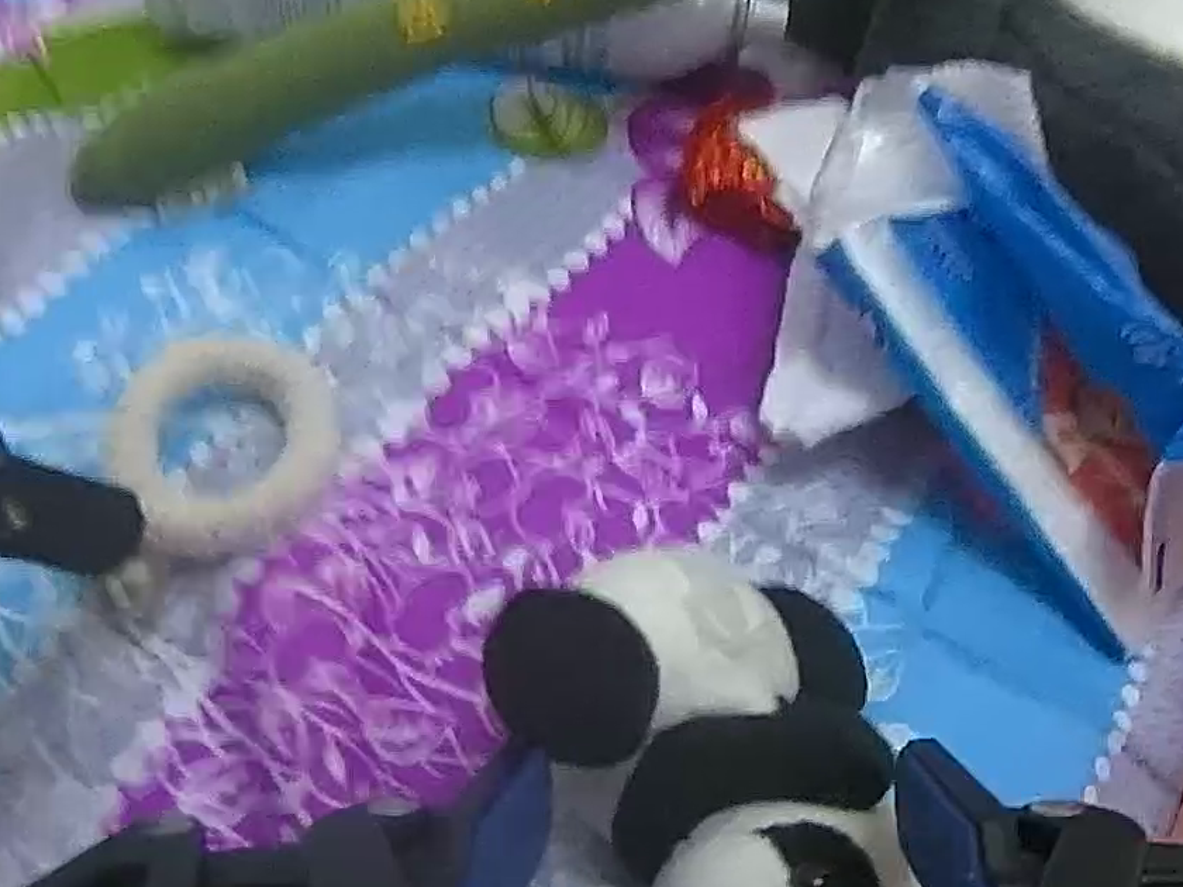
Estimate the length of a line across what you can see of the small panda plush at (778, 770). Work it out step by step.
Real size ~ 4.4 cm
Edge pixels: (621, 862), (866, 720)
Size in the image = sqrt((866 - 621)**2 + (862 - 720)**2) = 283 px
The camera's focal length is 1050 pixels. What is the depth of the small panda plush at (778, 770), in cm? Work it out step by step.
Depth = focal length * real size / size in the image = 1050 * 4.4 / 283 = 16.3 cm
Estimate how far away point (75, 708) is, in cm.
19.6
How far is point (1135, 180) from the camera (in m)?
0.27
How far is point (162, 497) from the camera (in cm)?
21.7
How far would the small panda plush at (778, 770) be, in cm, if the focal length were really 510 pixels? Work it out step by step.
Depth = focal length * real size / size in the image = 510 * 4.4 / 283 = 7.9 cm
